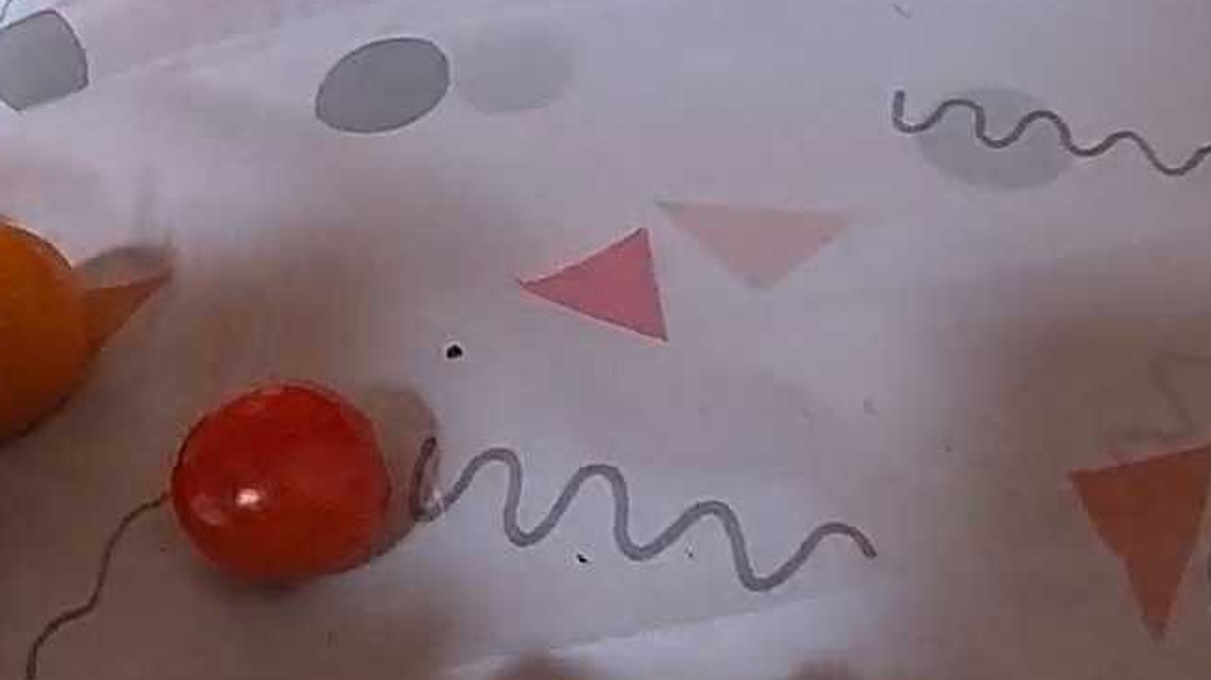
**Question:** Quick check: width of the red tomato? In m, please.
**Answer:** 0.031 m.

**Question:** i need the depth for the red tomato
In m, please.
**Answer:** 0.153 m.

